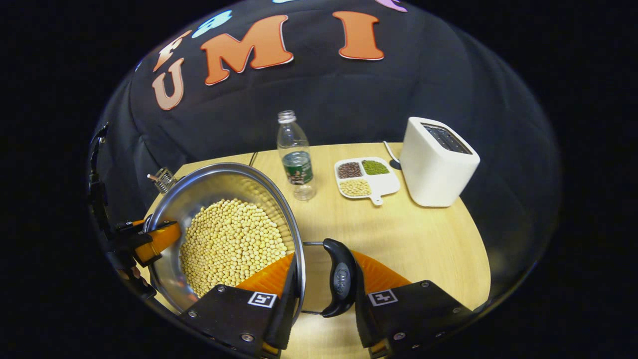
Of point [290, 101] and point [266, 216], which is a longer way from the camera? point [290, 101]
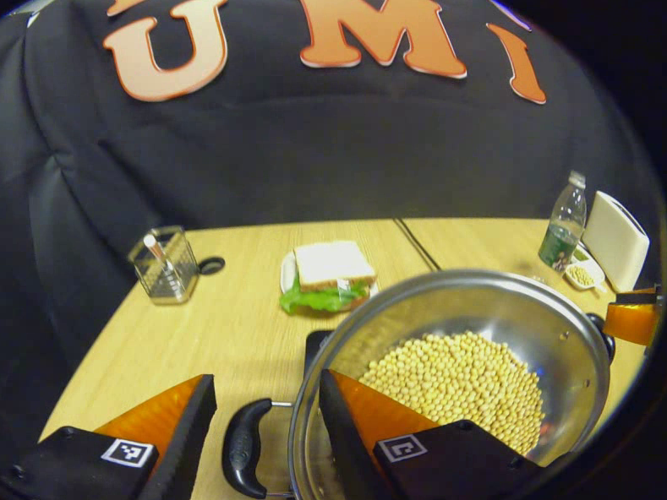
Of point [276, 361] and point [298, 60], which is a longer way from the camera? point [298, 60]
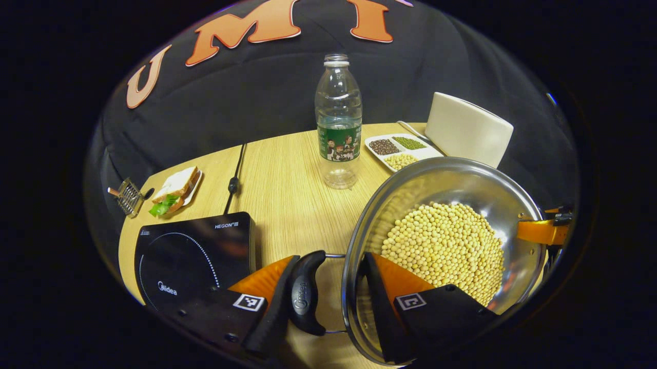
Of point [334, 118] and point [389, 86], which is a longer way from the camera? point [389, 86]
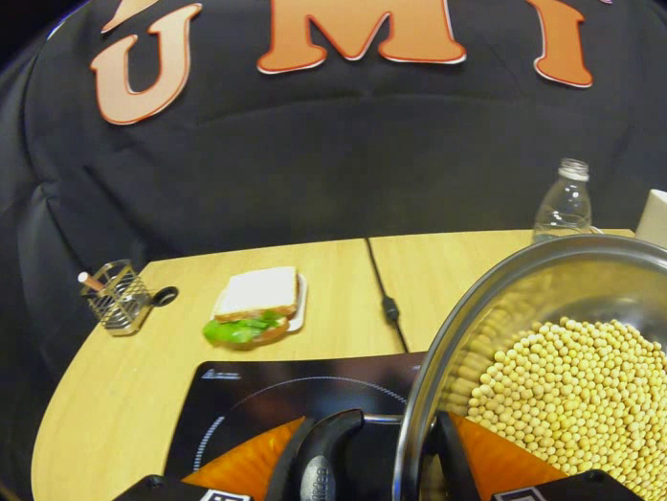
Of point [163, 357] and point [434, 227], which is a longer way from the camera? point [434, 227]
